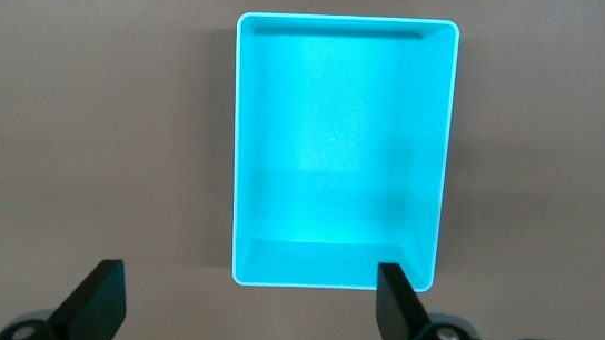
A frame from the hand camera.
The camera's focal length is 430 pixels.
<question>my fingertips and the turquoise bin at pixel <345, 97>: how far apart?</question>
<answer>42.2cm</answer>
